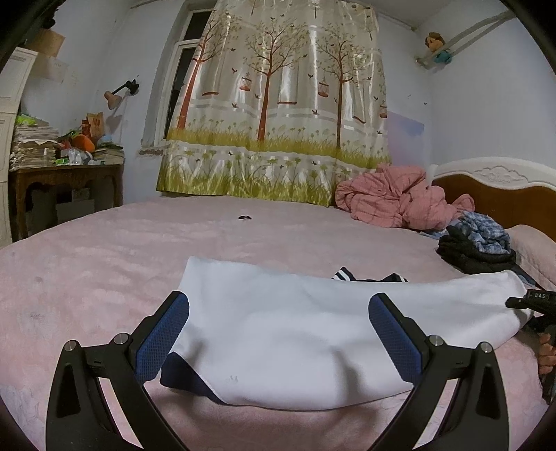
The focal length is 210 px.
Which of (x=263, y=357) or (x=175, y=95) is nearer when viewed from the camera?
(x=263, y=357)

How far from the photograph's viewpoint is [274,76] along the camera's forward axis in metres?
1.13

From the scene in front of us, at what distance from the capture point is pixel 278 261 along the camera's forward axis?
44.3 centimetres

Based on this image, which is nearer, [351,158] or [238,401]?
[238,401]

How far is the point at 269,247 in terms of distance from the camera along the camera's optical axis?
0.52m

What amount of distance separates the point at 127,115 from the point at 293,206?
1353mm

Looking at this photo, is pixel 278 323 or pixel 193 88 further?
pixel 193 88

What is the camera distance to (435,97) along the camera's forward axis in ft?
3.71

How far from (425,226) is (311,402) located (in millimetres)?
1075

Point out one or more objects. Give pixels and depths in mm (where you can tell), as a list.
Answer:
- pink bed [104,263]: 284 mm
- cluttered desk [65,180]
- pillow [535,246]
- crumpled pink quilt [393,201]: 1038 mm
- folded white garment [313,325]: 162 mm

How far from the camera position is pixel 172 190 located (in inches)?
44.73

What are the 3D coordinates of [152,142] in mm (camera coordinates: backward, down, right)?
(-1219, -629, -866)

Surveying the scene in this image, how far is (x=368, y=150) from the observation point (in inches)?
50.57

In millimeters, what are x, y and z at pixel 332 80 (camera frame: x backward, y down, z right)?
(-1095, -984, 367)

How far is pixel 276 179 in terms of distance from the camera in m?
1.30

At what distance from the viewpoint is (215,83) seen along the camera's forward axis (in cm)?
101.9

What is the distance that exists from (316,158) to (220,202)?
627mm

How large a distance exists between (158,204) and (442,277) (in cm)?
109.8
